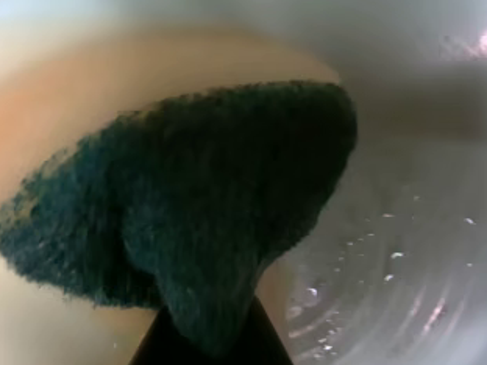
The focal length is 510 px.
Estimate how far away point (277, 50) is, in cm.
9.1
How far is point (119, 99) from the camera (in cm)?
8.1
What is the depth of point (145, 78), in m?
0.083
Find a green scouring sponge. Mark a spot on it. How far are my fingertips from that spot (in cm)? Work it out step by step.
Where the fingertips would meet: pixel (209, 322), depth: about 9.5 cm
Green scouring sponge: pixel (145, 163), depth: about 7.7 cm
Forward = object depth - fingertip depth = 7.7 - 9.5 = -1.8 cm
Right of the fingertips: about -0.9 cm
Down from the fingertips: about -3.1 cm
Total distance = sqrt(forward^2 + right^2 + down^2) = sqrt((-1.8)^2 + (-0.9)^2 + (-3.1)^2) = 3.7 cm
